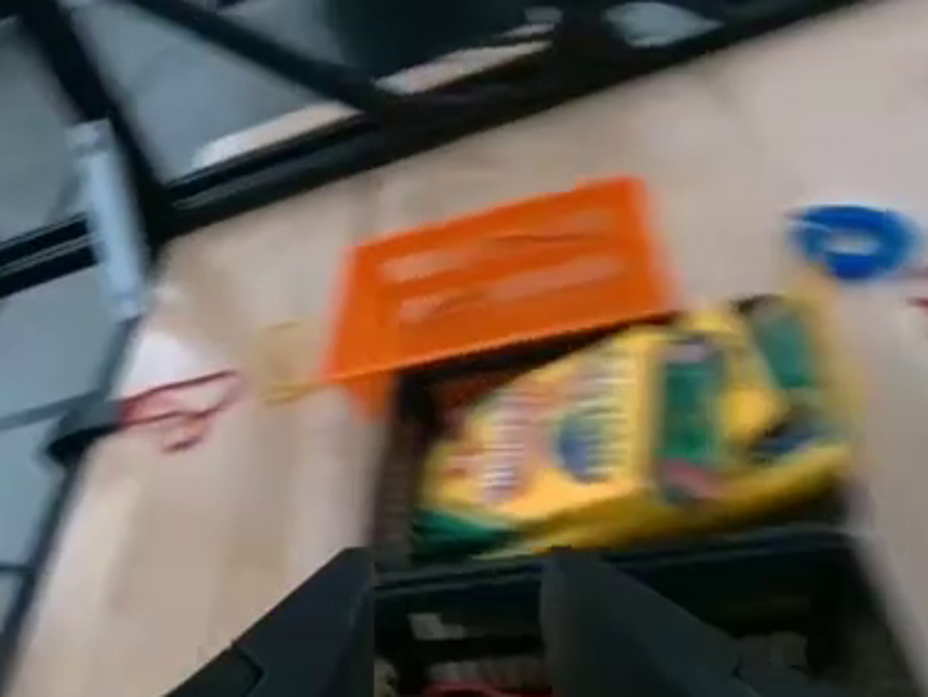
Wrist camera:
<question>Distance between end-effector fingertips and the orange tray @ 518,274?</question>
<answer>Something like 33.6 cm.</answer>
